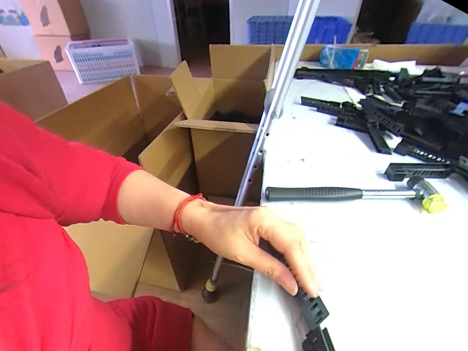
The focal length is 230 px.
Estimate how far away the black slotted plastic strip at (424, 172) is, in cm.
37.0
